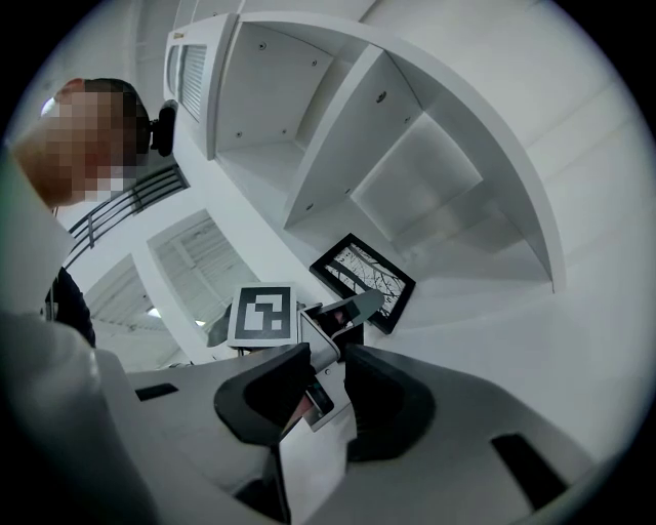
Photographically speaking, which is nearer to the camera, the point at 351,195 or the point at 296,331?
the point at 296,331

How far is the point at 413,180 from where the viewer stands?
29.2 centimetres

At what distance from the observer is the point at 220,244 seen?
2470 mm

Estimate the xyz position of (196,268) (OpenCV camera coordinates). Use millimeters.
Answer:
(-2407, 8, 2337)

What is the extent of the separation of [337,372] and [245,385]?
0.12 metres

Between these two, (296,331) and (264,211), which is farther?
(264,211)

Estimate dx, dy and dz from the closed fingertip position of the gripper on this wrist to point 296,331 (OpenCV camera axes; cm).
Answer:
(-2.1, 0.4, 2.3)

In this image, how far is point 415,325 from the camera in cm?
19.6

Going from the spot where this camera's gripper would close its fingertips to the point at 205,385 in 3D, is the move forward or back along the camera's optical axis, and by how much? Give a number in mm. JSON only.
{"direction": "back", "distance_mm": 67}

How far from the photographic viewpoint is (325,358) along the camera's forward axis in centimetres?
12.9

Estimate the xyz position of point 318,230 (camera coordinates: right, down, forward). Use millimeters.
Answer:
(-19, -72, 291)

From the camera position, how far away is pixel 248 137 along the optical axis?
0.27 metres

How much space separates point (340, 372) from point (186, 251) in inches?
110.82

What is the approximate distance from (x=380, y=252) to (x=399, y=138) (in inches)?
10.27

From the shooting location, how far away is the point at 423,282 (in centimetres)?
24.9

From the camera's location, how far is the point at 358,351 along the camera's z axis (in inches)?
3.56

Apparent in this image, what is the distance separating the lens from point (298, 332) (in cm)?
13.2

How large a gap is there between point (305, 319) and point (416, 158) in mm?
367

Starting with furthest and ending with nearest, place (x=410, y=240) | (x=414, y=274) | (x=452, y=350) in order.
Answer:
(x=410, y=240) > (x=414, y=274) > (x=452, y=350)

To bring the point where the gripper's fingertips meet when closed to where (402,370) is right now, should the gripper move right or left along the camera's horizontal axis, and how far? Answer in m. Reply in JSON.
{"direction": "right", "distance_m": 0.042}

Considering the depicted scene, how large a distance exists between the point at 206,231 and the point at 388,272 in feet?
8.64

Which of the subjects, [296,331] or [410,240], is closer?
[296,331]

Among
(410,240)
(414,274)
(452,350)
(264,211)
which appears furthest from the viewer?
(410,240)

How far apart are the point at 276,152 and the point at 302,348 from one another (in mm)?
429

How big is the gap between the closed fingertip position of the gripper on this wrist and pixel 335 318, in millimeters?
67

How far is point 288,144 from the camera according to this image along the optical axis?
1.187ft

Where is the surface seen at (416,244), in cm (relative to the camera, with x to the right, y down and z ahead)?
(22.2, -5.8, 35.5)
